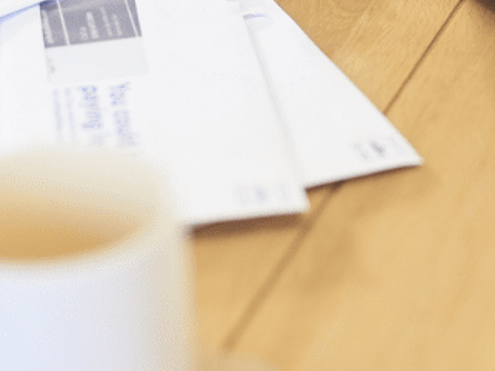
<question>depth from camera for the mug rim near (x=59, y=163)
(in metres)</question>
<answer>0.572 metres</answer>
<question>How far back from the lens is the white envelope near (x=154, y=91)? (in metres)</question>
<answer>0.735 metres</answer>
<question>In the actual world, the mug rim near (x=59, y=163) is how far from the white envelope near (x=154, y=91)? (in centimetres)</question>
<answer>16.4 centimetres</answer>
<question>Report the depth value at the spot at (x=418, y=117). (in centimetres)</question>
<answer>74.4 centimetres</answer>
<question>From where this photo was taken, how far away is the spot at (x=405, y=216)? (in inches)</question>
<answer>27.0 inches</answer>
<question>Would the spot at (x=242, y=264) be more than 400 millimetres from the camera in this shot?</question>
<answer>Yes</answer>
